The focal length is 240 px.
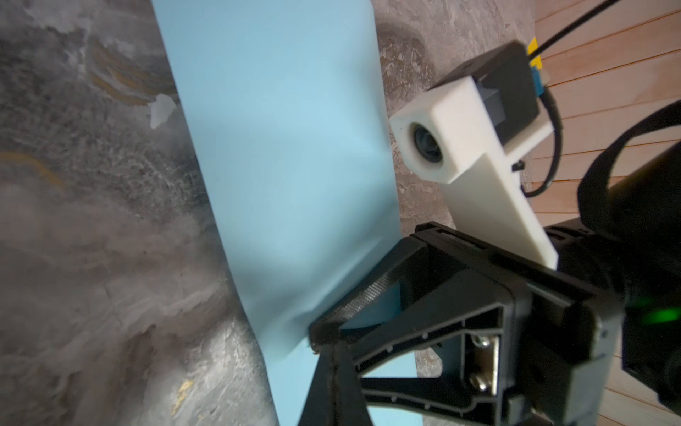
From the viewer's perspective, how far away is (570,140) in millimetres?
479

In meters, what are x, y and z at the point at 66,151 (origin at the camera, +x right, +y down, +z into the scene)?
(-0.083, -0.018, 0.073)

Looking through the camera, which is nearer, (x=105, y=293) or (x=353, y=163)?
(x=105, y=293)

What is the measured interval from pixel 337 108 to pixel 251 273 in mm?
84

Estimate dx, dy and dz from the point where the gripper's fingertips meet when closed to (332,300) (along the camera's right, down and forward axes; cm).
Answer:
(-0.2, -0.7, 3.5)

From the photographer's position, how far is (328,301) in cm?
12.9

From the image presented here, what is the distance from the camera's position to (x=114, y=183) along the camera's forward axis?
80mm

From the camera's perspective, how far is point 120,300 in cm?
8.2

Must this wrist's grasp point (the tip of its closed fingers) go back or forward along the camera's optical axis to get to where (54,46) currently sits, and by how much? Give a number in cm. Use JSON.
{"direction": "back", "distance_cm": 2.5}

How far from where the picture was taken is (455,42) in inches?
9.32

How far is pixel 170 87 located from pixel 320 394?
0.364 ft

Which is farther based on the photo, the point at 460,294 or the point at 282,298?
the point at 282,298

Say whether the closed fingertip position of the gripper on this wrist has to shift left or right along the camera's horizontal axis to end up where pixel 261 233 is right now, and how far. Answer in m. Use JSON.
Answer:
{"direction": "left", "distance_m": 0.034}

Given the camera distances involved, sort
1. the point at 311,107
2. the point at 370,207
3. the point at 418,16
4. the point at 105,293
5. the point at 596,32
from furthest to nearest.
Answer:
the point at 596,32
the point at 418,16
the point at 370,207
the point at 311,107
the point at 105,293

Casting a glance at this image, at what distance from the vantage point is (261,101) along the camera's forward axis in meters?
0.101

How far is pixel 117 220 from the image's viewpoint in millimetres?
81

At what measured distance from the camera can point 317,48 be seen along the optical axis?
110 mm

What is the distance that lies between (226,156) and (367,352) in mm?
95

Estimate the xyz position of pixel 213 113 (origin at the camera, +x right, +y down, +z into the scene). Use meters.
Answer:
(-0.049, -0.038, 0.095)

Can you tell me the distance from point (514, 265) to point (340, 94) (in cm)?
10.9

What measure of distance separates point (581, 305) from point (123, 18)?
179 millimetres

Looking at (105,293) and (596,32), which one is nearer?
(105,293)

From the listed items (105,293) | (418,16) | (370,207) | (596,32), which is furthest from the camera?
(596,32)

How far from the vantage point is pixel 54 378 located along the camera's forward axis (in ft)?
0.240

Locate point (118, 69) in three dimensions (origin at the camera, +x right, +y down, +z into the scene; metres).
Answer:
(-0.073, -0.046, 0.080)

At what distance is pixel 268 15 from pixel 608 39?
660 millimetres

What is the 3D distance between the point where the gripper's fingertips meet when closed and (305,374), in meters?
0.049
